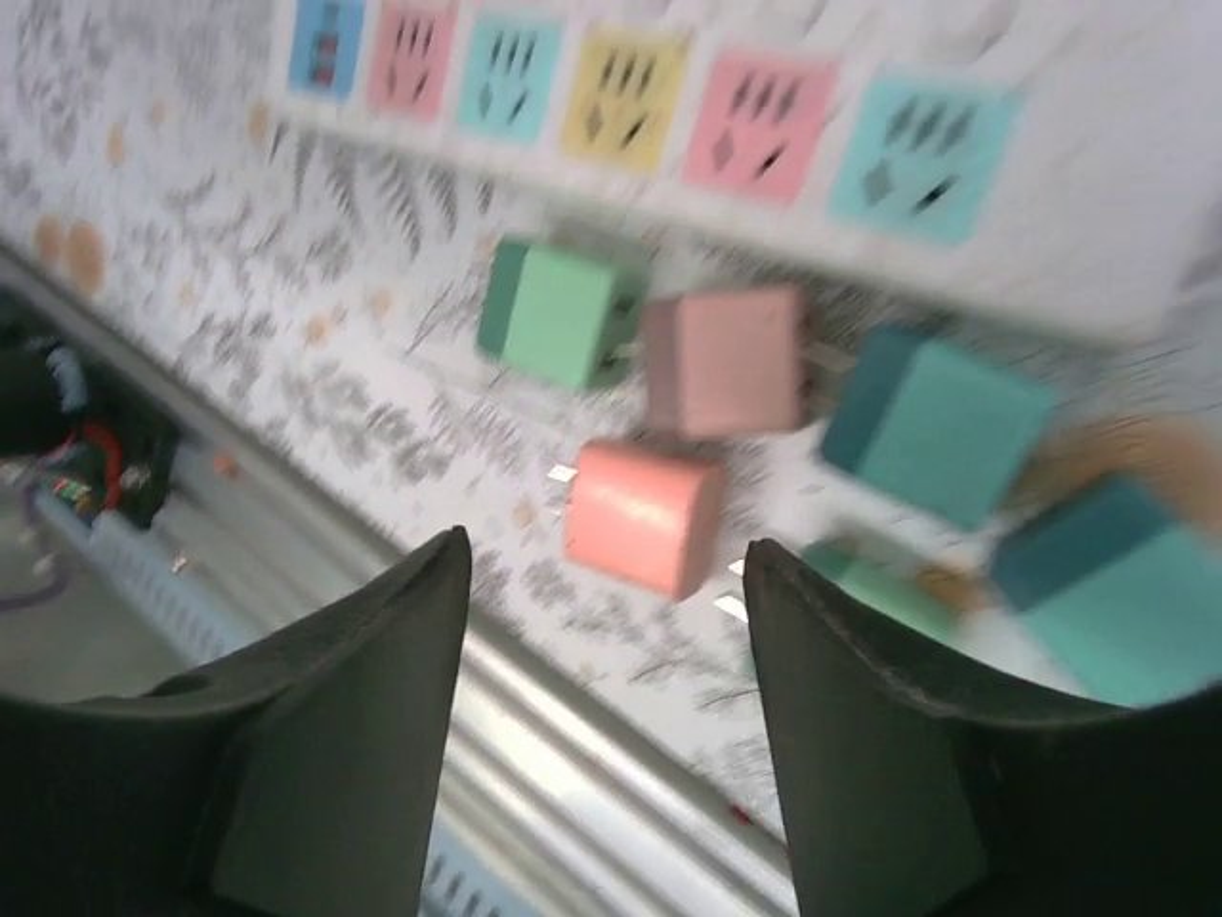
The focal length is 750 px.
If the strip were shoved sideways into the teal plug at [936, 425], which side of the strip would take the hit, right or left, as the camera sees it?
Options: left | right

right

If the aim is to nudge the salmon plug at [644, 512] so it ends up further from the teal plug at [936, 425], should the gripper contact the salmon plug at [644, 512] on its right or left side from the camera's perspective?
Options: left | right

right

